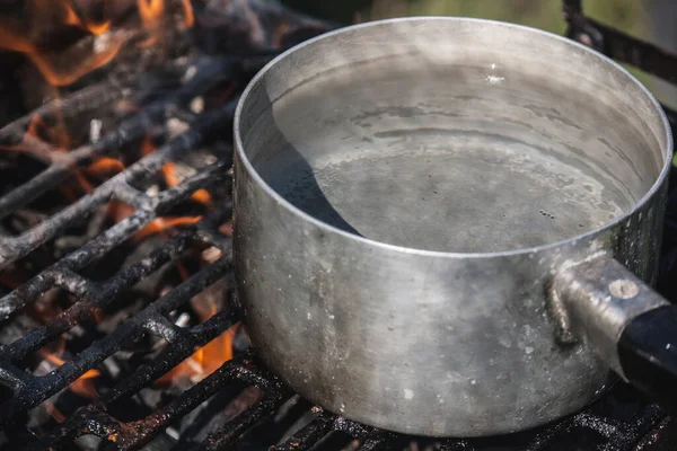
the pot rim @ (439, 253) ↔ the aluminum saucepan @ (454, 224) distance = 11 cm.
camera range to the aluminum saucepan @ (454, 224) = 58 cm.
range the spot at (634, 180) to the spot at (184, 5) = 31 cm.
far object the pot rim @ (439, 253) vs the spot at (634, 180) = The spot at (634, 180).
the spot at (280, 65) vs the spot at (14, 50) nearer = The spot at (280, 65).
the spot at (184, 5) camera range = 78 cm.
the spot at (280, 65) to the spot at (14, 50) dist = 21 cm.
